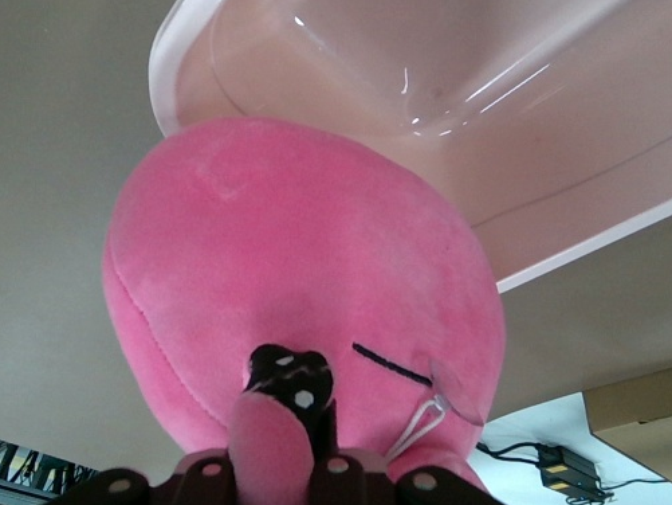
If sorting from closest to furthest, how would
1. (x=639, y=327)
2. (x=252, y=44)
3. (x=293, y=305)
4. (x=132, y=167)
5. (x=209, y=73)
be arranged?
(x=293, y=305), (x=209, y=73), (x=252, y=44), (x=132, y=167), (x=639, y=327)

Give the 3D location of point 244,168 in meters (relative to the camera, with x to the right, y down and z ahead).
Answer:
(-0.035, -0.032, 0.199)

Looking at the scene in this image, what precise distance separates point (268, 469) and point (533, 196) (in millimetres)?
258

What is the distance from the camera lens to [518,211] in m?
0.318

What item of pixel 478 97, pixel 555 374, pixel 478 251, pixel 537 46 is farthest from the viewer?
pixel 555 374

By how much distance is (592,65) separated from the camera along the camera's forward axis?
1.056 feet

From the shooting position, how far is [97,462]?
3.560 feet

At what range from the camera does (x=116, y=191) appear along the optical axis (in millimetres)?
480

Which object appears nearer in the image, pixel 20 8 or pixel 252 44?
pixel 252 44

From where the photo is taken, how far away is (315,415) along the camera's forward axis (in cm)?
13.0

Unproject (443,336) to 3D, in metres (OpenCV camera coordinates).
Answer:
(0.039, 0.031, 0.193)

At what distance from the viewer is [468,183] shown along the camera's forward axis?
0.353m

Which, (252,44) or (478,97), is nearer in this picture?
(252,44)

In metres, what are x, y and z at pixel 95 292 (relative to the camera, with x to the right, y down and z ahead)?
(-0.284, 0.047, 0.607)

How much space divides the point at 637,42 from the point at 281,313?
0.276 meters

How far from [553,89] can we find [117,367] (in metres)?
0.676

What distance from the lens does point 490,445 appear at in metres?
0.886

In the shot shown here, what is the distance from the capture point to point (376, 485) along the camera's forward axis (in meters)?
0.120

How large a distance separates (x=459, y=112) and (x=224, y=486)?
12.67 inches

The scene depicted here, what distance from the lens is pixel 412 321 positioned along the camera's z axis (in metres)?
0.187

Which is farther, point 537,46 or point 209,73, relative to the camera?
point 537,46

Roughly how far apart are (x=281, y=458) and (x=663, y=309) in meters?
0.576

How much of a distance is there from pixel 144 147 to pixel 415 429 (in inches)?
14.05
